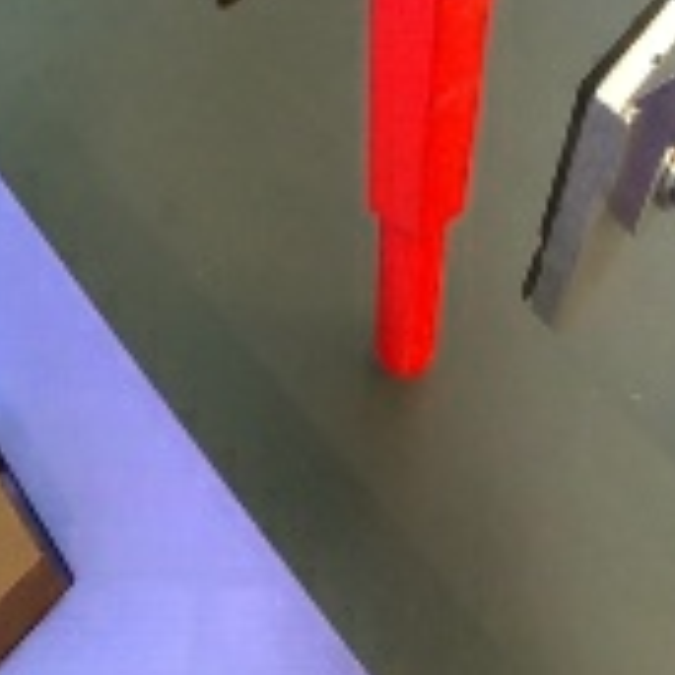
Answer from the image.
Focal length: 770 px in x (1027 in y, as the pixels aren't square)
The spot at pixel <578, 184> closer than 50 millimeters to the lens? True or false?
false
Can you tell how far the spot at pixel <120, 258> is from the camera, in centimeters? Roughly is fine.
21 centimeters
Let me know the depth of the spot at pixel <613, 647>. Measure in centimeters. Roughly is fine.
16 centimeters
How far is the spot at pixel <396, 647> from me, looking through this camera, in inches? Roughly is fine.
6 inches
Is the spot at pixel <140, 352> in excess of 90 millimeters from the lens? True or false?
true
